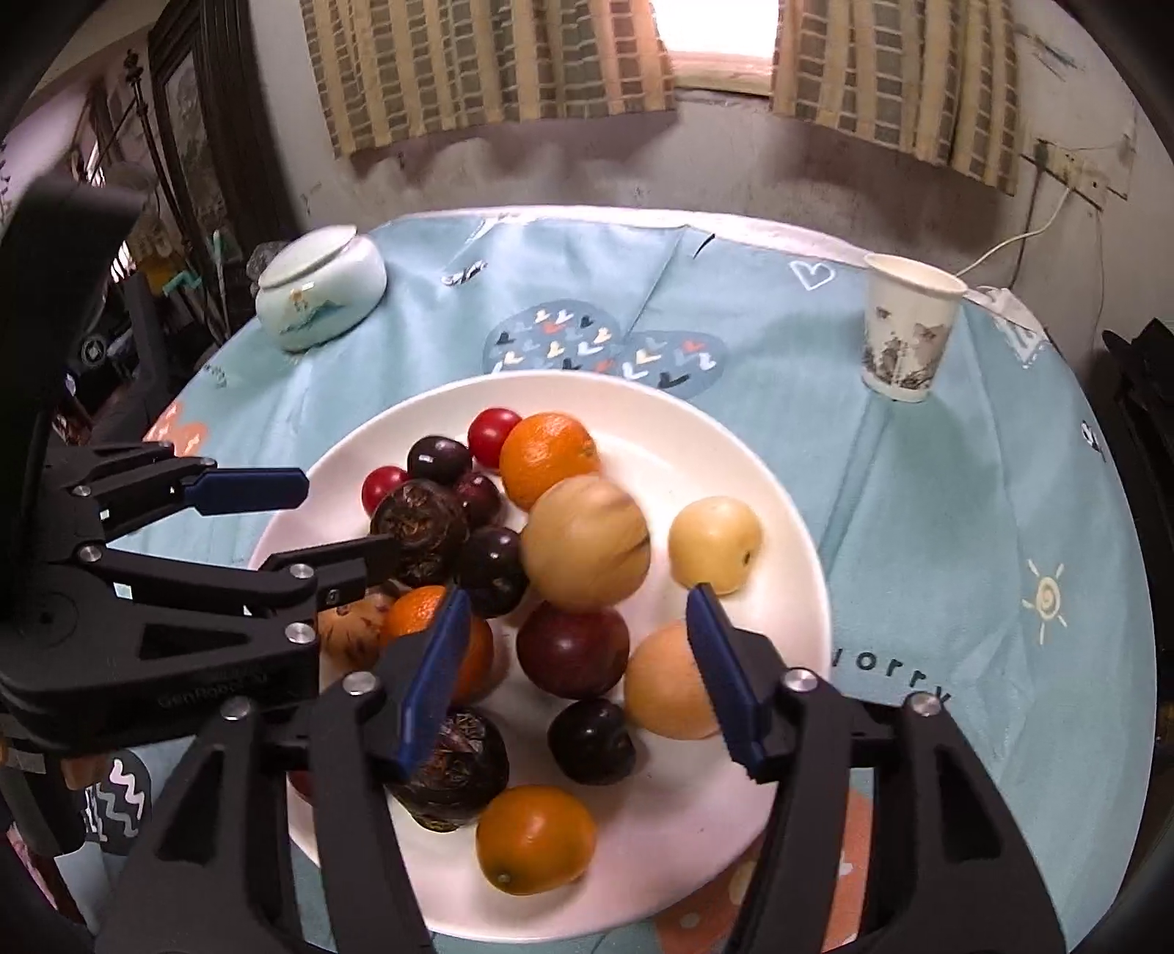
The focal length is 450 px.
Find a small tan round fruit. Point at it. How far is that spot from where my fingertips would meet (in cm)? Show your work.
Where the fingertips would meet: pixel (585, 603), depth ~ 12.9 cm
Small tan round fruit: pixel (715, 538), depth ~ 16.0 cm
Forward = object depth - fingertip depth = 16.0 - 12.9 = 3.1 cm
Right of the fingertips ~ 4.8 cm
Down from the fingertips ~ -1.5 cm
Total distance = sqrt(forward**2 + right**2 + down**2) = sqrt(3.1**2 + 4.8**2 + (-1.5)**2) = 5.9 cm
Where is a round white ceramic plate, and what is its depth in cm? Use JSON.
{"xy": [687, 813], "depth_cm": 12.1}
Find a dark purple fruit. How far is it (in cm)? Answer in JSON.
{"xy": [588, 740], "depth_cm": 12.7}
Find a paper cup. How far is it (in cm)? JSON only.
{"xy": [915, 299], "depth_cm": 18.8}
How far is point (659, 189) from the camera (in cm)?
79.9
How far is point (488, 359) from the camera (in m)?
0.30
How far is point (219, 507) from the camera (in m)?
0.13
